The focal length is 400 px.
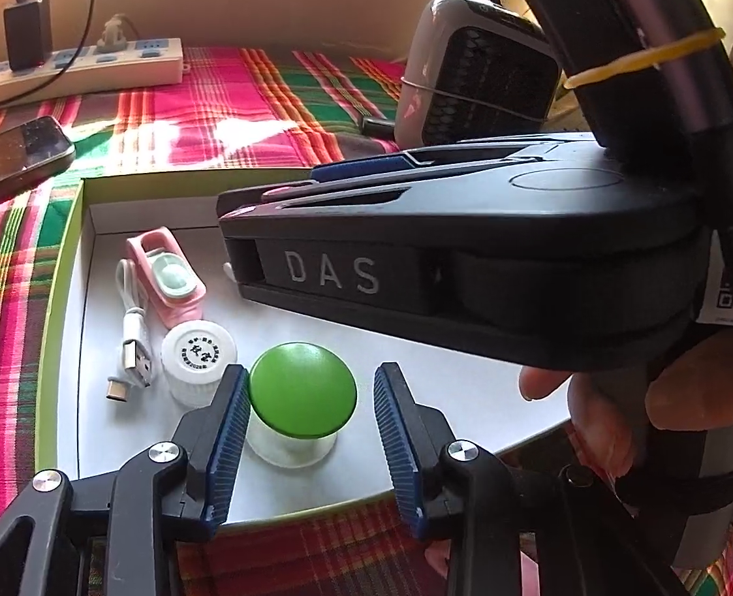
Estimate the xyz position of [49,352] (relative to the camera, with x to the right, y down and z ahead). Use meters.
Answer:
(-0.095, 0.019, 0.093)

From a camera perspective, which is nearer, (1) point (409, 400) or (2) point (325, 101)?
(1) point (409, 400)

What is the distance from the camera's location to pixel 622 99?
0.042 m

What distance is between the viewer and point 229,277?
0.551 feet

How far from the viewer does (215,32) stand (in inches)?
15.09

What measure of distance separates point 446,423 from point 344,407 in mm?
33

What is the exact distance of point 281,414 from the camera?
10.8cm

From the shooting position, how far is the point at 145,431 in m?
0.119

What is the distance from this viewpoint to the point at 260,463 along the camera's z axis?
0.127 metres

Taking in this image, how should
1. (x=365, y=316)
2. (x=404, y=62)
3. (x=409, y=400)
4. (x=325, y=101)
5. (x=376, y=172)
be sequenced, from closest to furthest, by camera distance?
1. (x=365, y=316)
2. (x=409, y=400)
3. (x=376, y=172)
4. (x=325, y=101)
5. (x=404, y=62)

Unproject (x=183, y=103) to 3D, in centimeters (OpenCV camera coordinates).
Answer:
(-14.1, -15.4, 26.6)

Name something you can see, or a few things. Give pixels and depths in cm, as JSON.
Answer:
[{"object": "green-capped jar", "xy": [301, 395], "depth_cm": 11.3}]

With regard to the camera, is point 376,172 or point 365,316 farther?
point 376,172

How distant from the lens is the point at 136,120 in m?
0.237

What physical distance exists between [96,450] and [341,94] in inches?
14.06

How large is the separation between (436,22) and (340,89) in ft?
0.554

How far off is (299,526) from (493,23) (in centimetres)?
29.0

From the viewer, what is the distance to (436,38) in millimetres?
219
